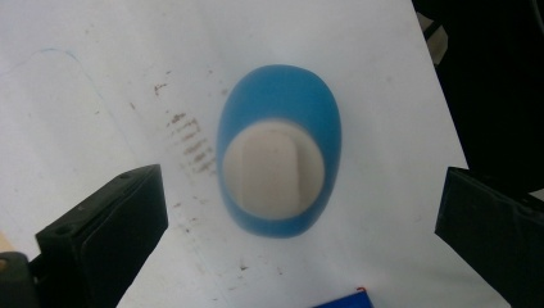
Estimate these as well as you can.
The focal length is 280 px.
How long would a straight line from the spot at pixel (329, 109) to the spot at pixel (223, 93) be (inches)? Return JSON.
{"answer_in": 4.0}

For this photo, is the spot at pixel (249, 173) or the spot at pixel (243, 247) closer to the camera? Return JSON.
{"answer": "spot at pixel (249, 173)"}

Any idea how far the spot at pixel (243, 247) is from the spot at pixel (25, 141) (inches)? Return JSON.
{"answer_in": 10.2}

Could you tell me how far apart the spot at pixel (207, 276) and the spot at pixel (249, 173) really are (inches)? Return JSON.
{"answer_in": 11.1}

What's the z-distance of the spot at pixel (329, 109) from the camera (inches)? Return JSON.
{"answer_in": 10.4}

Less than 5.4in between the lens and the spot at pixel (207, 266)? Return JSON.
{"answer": false}

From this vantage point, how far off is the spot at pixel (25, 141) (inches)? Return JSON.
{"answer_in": 11.6}

